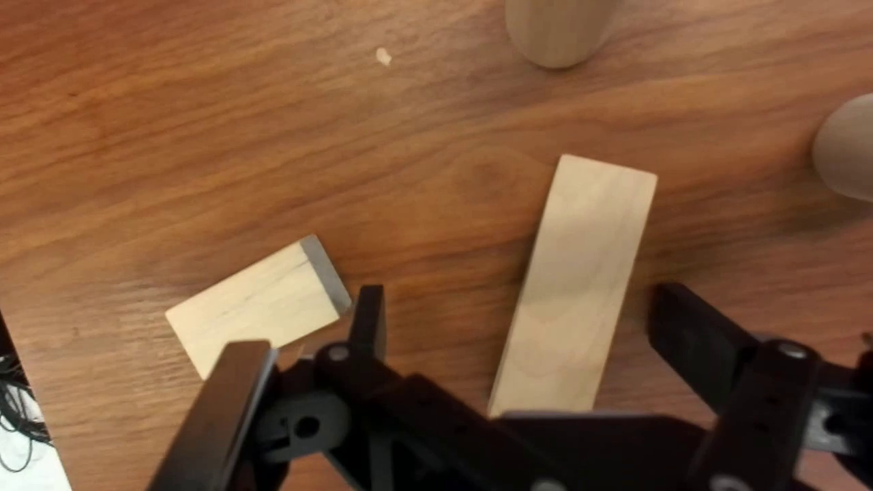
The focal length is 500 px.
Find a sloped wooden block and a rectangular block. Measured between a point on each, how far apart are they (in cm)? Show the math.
Sloped wooden block: pixel (573, 293), depth ≈ 16.2 cm
Rectangular block: pixel (256, 306), depth ≈ 17.5 cm
Difference in the image plane ≈ 10.7 cm
Depth difference = 17.5 − 16.2 = 1.3 cm
Total distance = √(difference in the image plane² + depth difference²) = √(10.7² + 1.3²) = 10.8 cm
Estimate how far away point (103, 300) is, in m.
0.21
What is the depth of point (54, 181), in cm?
19.9
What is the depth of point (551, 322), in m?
0.16
